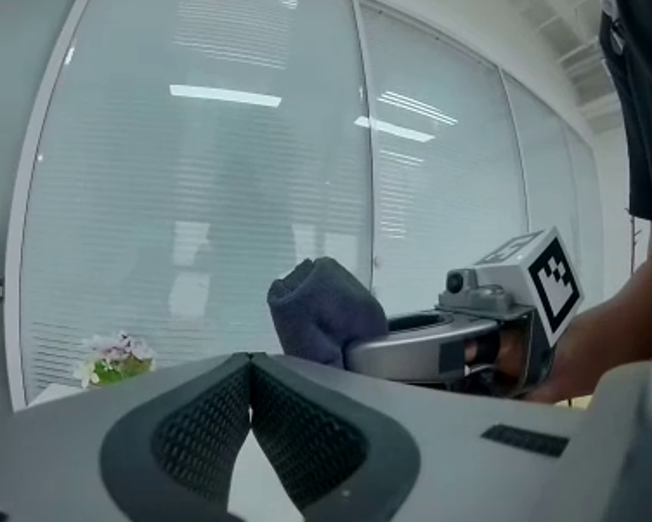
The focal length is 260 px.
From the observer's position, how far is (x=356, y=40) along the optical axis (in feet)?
2.783

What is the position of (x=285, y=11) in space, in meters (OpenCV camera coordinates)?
(-0.088, -0.923, 0.721)

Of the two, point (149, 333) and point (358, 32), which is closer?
point (149, 333)

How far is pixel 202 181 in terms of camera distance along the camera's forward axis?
0.638m

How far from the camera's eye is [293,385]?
0.085 meters

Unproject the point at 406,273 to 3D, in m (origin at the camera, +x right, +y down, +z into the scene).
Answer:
(0.275, 0.043, 0.925)

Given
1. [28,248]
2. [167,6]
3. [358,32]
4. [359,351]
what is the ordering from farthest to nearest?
1. [358,32]
2. [167,6]
3. [28,248]
4. [359,351]

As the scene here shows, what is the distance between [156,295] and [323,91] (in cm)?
83.6

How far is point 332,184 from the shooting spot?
806 millimetres

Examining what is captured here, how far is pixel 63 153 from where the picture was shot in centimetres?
44.6

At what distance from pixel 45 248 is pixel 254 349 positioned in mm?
666

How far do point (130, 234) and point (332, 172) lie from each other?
24.68 inches

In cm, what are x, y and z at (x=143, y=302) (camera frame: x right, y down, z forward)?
(-47.7, 12.7, 58.7)

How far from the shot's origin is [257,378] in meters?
0.098

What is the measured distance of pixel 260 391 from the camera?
3.78 inches

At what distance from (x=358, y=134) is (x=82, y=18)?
107.4 cm

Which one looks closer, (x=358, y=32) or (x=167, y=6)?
(x=167, y=6)

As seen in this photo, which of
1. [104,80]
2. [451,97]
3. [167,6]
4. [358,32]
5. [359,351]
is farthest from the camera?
[451,97]

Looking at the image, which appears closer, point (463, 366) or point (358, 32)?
point (463, 366)

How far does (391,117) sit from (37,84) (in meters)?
1.229

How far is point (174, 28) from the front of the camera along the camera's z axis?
0.555 m

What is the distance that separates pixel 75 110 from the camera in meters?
0.447

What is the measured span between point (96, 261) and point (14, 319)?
0.319 m
